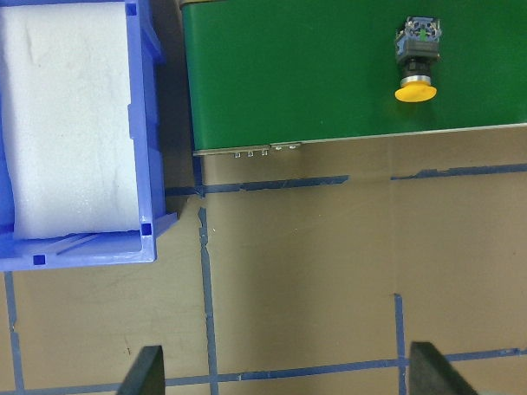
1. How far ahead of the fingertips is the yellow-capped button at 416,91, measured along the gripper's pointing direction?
Around 25.9 centimetres
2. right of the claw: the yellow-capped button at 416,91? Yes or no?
Yes
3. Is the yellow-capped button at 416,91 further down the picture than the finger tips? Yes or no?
No
